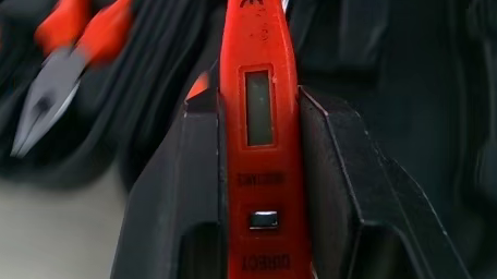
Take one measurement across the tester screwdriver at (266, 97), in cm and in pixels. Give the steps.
Actual size ≈ 1.5 cm
Edges: (223, 99), (297, 96)
Apparent size = √((297 - 223)² + (99 - 96)²) = 74 px
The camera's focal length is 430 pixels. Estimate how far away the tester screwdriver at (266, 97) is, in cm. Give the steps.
Distance = focal length × actual size / apparent size = 430 × 1.5 / 74 = 8.7 cm
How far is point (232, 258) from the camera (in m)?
0.080
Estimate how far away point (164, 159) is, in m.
0.071
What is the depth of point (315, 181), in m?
0.076
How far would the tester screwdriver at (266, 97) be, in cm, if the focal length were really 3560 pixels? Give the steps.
Distance = focal length × actual size / apparent size = 3560 × 1.5 / 74 = 72.2 cm
